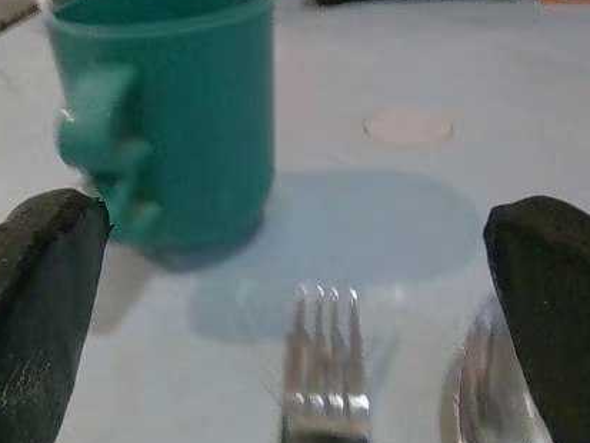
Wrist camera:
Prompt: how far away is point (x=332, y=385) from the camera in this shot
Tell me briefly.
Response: Maybe 16.5 cm.

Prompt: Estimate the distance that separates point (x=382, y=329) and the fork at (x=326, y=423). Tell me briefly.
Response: approx 4.1 cm

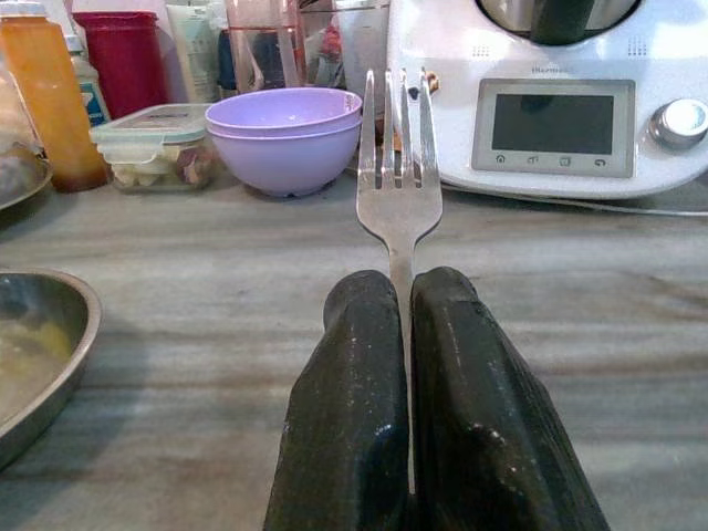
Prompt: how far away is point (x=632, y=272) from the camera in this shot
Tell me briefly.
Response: Maybe 27.5 cm.

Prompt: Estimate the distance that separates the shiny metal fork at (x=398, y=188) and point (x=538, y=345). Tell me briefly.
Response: approx 13.0 cm

